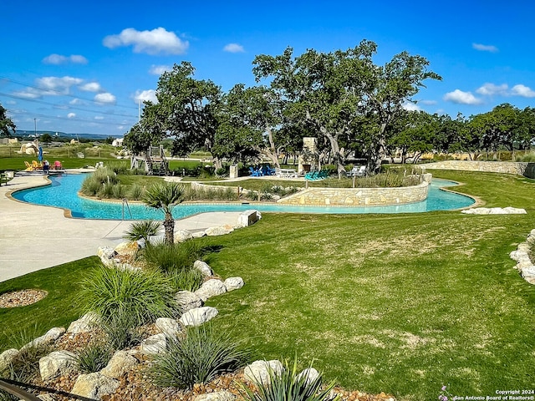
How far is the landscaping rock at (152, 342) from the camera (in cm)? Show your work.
Endpoints: (140, 344), (167, 344)
Actual size ≈ 30.0 cm
Size in the image = 167 - 140 = 27 px
Focal length ≈ 400 px
Depth = focal length · actual size / size in the image = 400 · 30.0 / 27 = 444.4 cm
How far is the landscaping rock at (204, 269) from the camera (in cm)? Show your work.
Endpoints: (194, 261), (213, 276)
Actual size ≈ 41.6 cm
Size in the image = √((213 - 194)² + (276 - 261)²) = 24 px
Depth = focal length · actual size / size in the image = 400 · 41.6 / 24 = 693.3 cm
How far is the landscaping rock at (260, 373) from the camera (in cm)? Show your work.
Endpoints: (243, 371), (282, 370)
Actual size ≈ 37.3 cm
Size in the image = √((282 - 243)² + (371 - 370)²) = 39 px
Depth = focal length · actual size / size in the image = 400 · 37.3 / 39 = 382.6 cm
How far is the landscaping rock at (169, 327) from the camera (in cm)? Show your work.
Endpoints: (155, 327), (181, 327)
Actual size ≈ 32.1 cm
Size in the image = 181 - 155 = 26 px
Depth = focal length · actual size / size in the image = 400 · 32.1 / 26 = 493.8 cm
